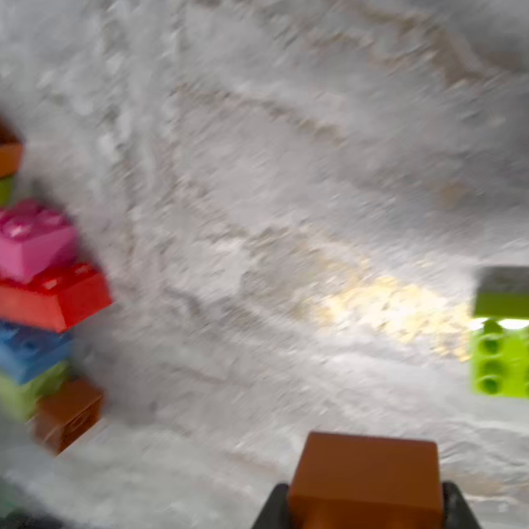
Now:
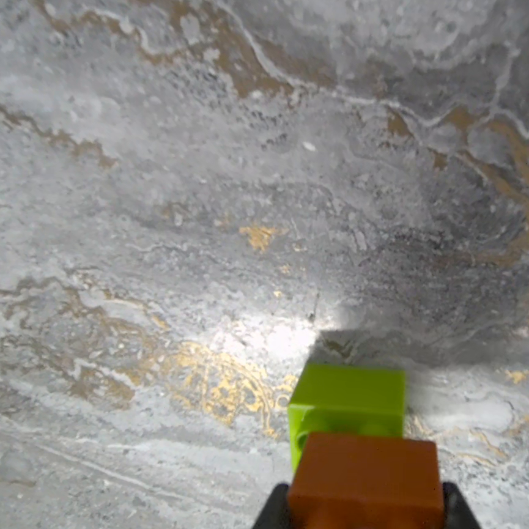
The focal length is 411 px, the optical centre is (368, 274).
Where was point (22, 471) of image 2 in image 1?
[244, 375]
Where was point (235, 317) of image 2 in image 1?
[423, 256]
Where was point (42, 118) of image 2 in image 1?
[296, 110]
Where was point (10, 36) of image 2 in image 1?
[281, 54]
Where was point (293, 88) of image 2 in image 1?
[490, 77]
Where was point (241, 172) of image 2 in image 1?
[440, 143]
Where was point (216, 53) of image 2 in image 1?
[432, 55]
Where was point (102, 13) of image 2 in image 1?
[349, 33]
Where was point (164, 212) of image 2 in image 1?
[376, 176]
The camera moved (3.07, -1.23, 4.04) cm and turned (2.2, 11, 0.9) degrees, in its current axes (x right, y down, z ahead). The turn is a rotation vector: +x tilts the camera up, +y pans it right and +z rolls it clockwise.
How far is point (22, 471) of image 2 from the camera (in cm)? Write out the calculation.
In image 1: (244, 375)
Lens distortion: small, but non-square pixels can throw off triangulation
Depth by eye ≈ 16.3 cm
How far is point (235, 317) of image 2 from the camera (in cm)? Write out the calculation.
In image 1: (423, 256)
Lens distortion: small
With the camera's turn undone = (423, 256) rotated by (-2.2, -11, -0.9) degrees = (344, 272)
Shift in x = 344 - 235 = 109 px
Pixels from centre = 344 - 368 = -24 px
Depth = (focal length * move right - pixels from centre * move ahead) / shift = (411 * 3.07 - (-24) * 4.04) / 109 = (1261.77 - (-96.96)) / 109 = 1358.73 / 109 = 12.5 cm
